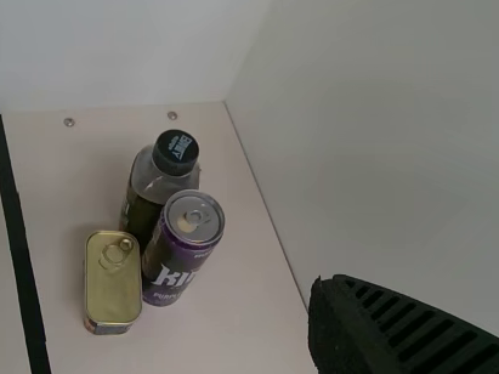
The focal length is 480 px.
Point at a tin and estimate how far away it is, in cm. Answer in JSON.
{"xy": [113, 287], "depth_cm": 47.8}
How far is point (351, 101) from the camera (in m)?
0.461
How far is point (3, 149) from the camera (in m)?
0.563
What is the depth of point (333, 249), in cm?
52.4
